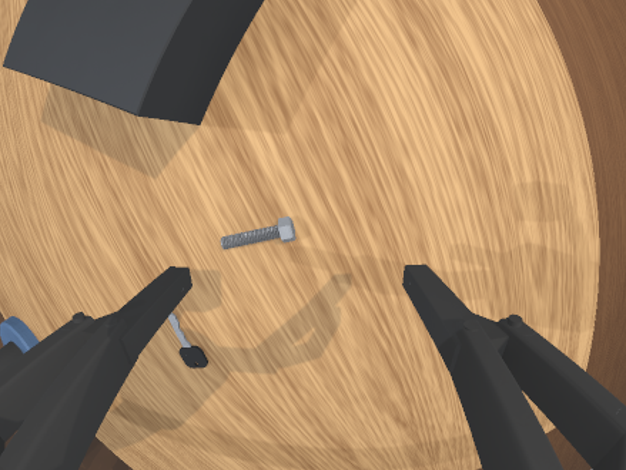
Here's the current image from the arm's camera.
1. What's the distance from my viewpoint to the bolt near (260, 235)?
161 mm
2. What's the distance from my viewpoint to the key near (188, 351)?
195 mm
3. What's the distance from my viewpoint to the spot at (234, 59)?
141 mm
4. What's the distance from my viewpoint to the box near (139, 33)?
81 mm
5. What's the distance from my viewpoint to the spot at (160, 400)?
220 mm
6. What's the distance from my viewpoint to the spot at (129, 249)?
176 mm
